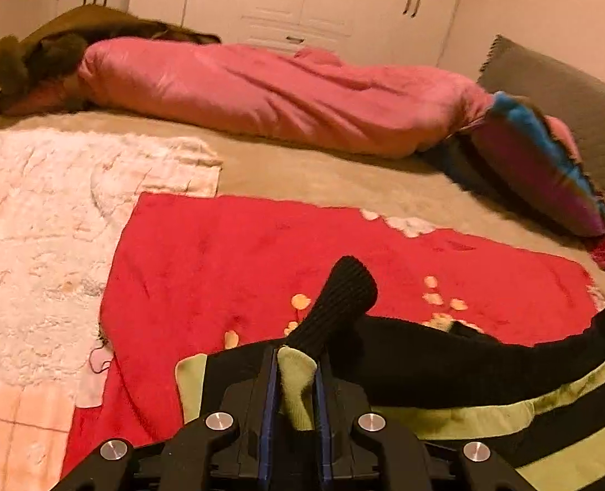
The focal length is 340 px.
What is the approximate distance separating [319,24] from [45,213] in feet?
7.849

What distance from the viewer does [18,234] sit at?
0.303m

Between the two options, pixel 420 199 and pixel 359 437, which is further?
pixel 420 199

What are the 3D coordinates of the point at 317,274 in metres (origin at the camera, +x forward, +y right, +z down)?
(0.355, 0.015, 0.030)

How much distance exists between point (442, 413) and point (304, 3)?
100.66 inches

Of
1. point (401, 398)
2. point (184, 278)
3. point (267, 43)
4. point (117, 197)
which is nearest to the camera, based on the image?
point (401, 398)

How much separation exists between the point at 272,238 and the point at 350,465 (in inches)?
12.79

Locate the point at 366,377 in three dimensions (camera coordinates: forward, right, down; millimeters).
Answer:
(157, 32, 64)

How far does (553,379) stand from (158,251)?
1.215 feet

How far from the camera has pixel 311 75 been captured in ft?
2.305

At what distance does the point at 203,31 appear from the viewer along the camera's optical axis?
1.961 meters

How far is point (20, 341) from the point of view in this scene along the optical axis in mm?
211

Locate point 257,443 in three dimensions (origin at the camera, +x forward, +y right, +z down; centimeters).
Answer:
(6.9, -1.0, 4.5)

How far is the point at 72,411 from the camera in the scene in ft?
0.610

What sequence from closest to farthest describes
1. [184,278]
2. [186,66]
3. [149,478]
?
[149,478]
[184,278]
[186,66]

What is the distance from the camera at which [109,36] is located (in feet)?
2.104

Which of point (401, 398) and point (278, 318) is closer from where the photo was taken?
point (401, 398)

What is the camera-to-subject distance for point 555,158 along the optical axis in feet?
1.953

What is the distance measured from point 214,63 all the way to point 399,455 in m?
0.765

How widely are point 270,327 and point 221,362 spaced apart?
0.098 meters

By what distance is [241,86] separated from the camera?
2.076ft

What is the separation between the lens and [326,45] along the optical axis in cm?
221.3

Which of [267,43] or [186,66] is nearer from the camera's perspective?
[186,66]
